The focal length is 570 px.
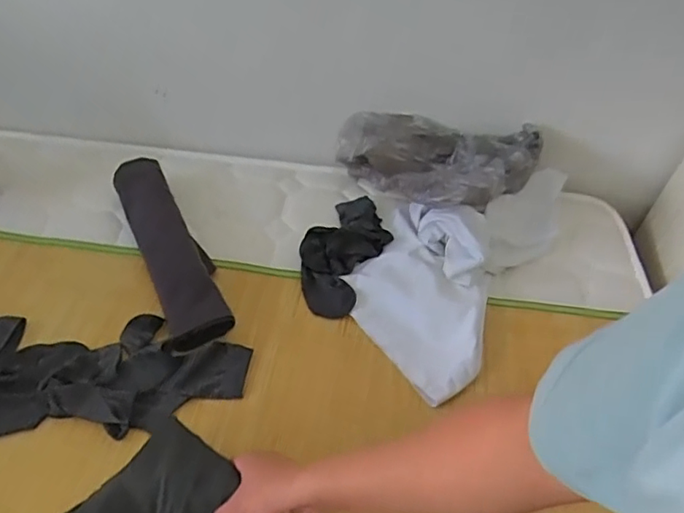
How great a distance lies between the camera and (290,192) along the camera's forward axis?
1056mm

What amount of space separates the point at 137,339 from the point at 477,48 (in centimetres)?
58.9

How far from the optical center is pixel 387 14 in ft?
2.302

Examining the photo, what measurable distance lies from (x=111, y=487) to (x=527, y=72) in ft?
2.437

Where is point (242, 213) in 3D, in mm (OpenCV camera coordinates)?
(-180, -78, 1027)

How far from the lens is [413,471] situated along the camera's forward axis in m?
0.467

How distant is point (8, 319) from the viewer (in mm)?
804

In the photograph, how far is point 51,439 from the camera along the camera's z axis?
68.2 centimetres

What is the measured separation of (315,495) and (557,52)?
606 millimetres

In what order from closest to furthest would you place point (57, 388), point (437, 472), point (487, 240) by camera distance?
point (437, 472) < point (57, 388) < point (487, 240)

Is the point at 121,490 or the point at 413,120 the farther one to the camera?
the point at 413,120

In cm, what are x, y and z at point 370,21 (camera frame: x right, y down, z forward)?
(3.7, -31.1, 75.1)

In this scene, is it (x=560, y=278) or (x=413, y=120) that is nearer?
(x=560, y=278)

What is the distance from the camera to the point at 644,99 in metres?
0.950

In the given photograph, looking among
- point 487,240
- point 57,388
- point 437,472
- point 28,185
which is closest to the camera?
point 437,472

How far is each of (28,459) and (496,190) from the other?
2.419ft

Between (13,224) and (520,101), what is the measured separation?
881 millimetres

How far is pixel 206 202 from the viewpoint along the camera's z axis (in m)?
1.023

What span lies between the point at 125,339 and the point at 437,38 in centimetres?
57.5

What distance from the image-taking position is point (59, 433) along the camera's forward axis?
0.687 meters

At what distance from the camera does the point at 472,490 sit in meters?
0.445

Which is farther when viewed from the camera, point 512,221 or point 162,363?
point 512,221

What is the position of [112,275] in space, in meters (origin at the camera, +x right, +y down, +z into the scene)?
(-0.351, 0.030, 0.871)
